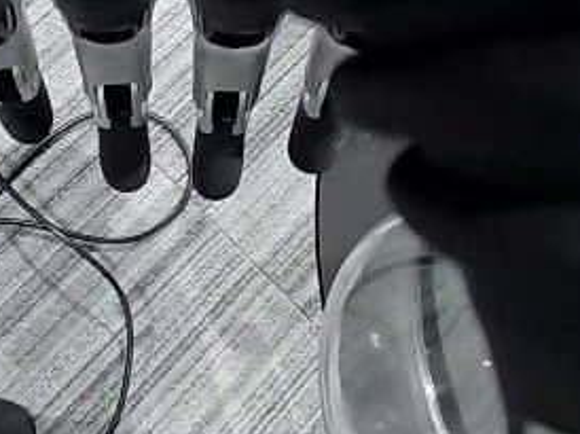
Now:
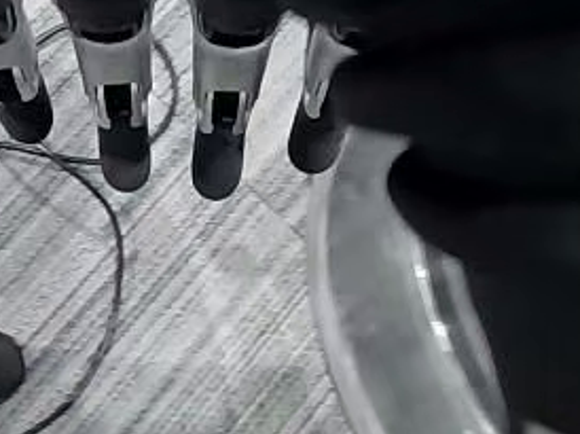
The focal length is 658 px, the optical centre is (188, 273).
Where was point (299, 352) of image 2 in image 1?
[305, 431]
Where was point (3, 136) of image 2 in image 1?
[26, 213]
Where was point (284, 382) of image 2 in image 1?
out of view
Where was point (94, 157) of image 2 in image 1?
[111, 235]
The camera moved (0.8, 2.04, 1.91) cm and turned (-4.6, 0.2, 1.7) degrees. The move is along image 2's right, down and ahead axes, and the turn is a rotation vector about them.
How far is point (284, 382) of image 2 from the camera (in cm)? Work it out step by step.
Same point in image 1: out of view, so can't triangulate
Depth by eye ≈ 58.0 cm
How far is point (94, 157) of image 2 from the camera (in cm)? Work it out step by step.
Same point in image 1: (111, 235)
Lens distortion: small
Without the rotation = (111, 235) rotated by (4.6, -0.2, -1.7) degrees = (106, 184)
Parallax in y = 184 - 157 = 27 px
Pixels from centre = 184 - 273 = -89 px
Depth = (focal length · move down - pixels from centre · move ahead) / parallax = (658 · 2.04 - (-89) · 1.91) / 27 = (1342.32 - (-169.99)) / 27 = 1512.31 / 27 = 56.0 cm
